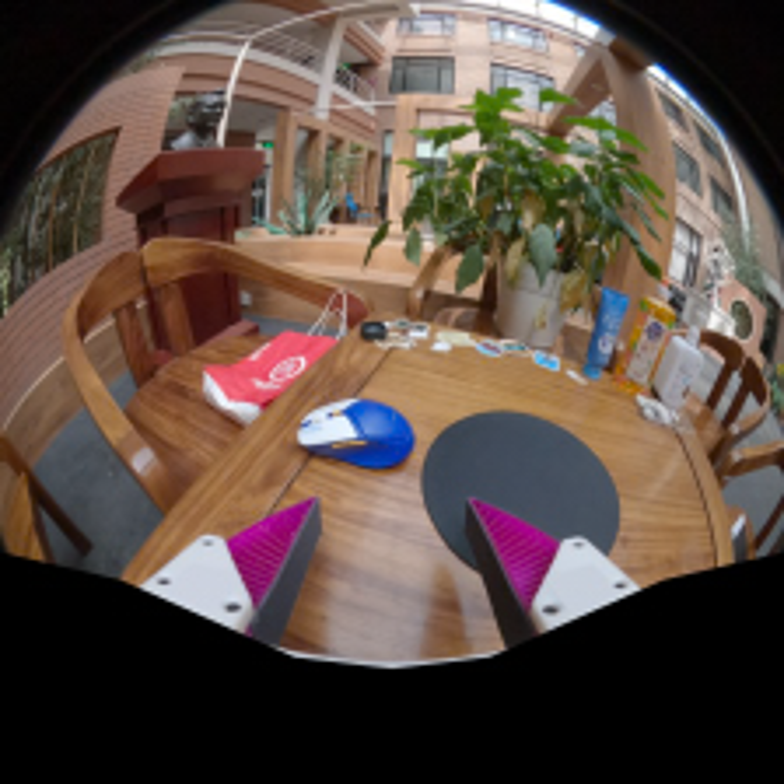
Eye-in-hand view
Prompt: To protect a centred gripper from the big potted plant @ [540, 232], on which side should a bumper pad go, right or left?
Response: right

Prompt: Turn the photo upside down with a half-turn. Is the mouse @ [365, 435] then to the right or left of the big potted plant @ [540, 232]?
Response: right

